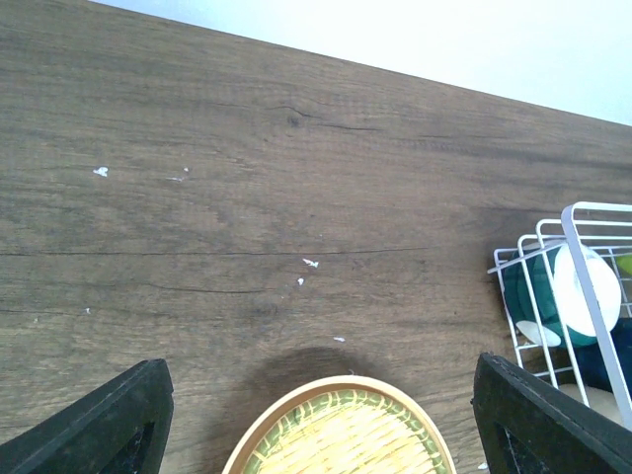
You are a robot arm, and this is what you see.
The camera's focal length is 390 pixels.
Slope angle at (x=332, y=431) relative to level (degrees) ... 12
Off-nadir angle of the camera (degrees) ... 29
